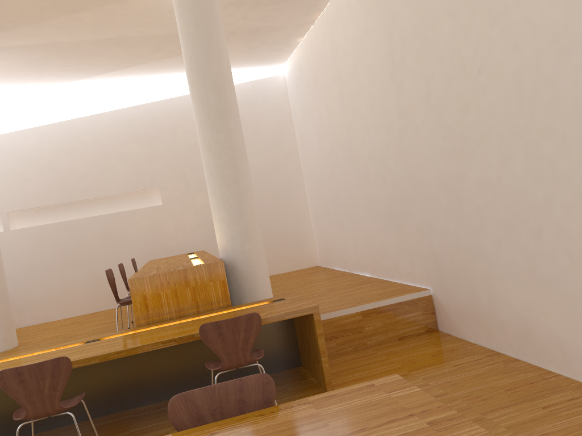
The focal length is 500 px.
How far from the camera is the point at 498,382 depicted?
10.2 feet

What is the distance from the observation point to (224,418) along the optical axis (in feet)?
5.96

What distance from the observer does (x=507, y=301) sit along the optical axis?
3468 millimetres

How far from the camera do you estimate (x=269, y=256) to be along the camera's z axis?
26.0 ft

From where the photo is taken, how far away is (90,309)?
7309mm

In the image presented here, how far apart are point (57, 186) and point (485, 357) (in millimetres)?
6176

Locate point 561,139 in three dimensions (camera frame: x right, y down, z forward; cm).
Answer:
(147, -43, 274)

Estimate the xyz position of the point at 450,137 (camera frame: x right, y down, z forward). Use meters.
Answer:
(1.20, -0.60, 3.78)

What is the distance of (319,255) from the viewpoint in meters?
7.95

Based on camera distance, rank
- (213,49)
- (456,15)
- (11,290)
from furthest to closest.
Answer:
(11,290)
(213,49)
(456,15)

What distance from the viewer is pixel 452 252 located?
13.3ft

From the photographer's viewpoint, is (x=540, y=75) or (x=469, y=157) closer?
(x=540, y=75)

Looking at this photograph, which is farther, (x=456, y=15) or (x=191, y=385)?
(x=191, y=385)

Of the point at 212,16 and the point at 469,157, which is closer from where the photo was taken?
the point at 469,157

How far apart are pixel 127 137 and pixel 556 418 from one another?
6619 millimetres

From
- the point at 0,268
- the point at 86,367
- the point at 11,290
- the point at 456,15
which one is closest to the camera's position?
the point at 456,15

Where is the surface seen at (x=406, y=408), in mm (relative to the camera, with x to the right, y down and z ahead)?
(354, 583, 1541)

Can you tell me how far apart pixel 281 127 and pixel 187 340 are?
528cm

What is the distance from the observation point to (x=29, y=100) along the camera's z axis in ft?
24.1

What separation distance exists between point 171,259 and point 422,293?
3.03 metres

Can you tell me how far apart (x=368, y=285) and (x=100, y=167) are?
14.5ft

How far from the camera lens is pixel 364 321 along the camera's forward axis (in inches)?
171

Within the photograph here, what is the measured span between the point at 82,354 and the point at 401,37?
3450 mm
